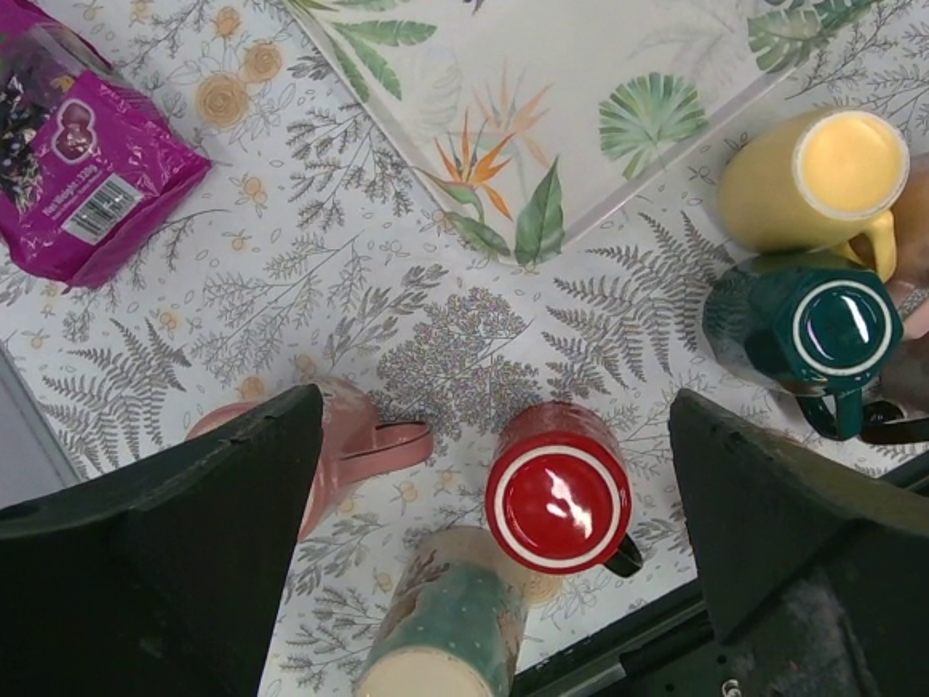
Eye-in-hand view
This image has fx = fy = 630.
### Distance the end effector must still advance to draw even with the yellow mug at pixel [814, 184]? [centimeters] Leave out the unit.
17.1

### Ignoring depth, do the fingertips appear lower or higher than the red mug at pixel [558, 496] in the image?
higher

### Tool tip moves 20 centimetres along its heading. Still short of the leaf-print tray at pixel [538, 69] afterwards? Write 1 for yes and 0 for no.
1

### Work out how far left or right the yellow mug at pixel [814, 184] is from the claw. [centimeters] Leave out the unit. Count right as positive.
15.9

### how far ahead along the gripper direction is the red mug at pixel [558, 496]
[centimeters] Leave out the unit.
6.7

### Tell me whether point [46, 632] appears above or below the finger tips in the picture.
below

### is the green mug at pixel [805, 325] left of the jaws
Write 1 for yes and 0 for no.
0

